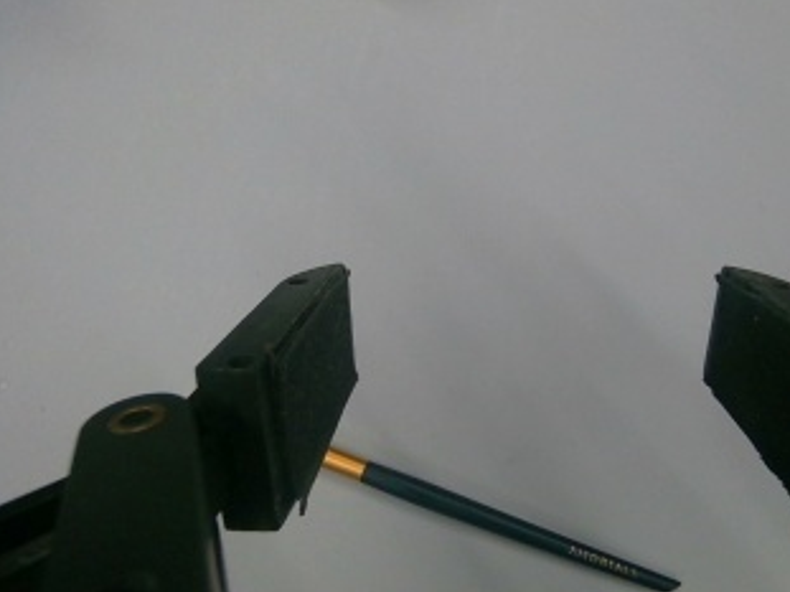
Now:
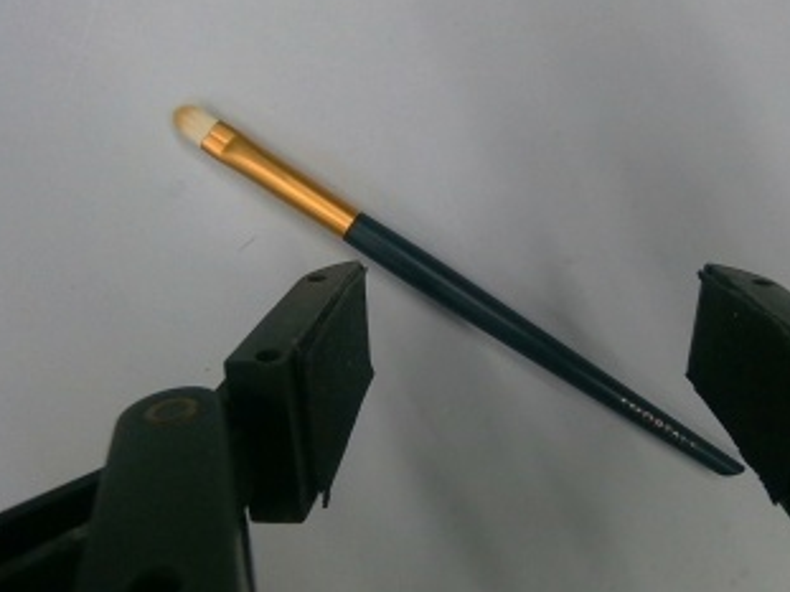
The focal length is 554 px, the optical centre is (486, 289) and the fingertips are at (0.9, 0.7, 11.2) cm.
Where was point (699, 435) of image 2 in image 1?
[641, 565]
